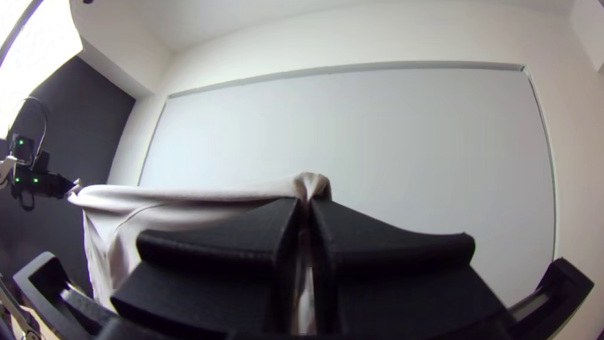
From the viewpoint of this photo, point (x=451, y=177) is 551 mm away.
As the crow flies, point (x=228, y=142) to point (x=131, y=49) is 1172 mm.
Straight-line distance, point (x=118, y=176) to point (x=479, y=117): 1829 mm.
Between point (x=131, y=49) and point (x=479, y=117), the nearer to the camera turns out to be point (x=479, y=117).
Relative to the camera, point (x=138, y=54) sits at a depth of 1202 mm.
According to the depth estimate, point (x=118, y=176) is 1179 mm from the camera.
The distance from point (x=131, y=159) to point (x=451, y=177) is 1551 mm.
